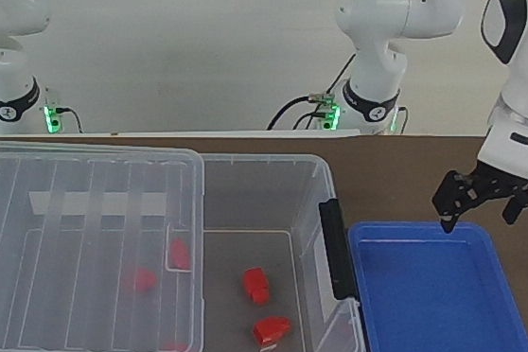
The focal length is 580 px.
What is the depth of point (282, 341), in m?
0.962
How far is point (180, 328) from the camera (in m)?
0.783
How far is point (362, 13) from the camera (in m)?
1.119
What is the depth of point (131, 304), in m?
0.806
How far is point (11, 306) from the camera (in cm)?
80.0
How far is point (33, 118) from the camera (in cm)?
132.6
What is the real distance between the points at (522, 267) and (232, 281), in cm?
53.7
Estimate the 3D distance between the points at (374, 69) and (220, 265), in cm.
55.4
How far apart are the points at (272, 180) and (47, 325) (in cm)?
59.3
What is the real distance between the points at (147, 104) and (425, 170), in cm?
103.9
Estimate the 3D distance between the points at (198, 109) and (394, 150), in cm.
91.3
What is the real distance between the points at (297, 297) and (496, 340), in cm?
33.5
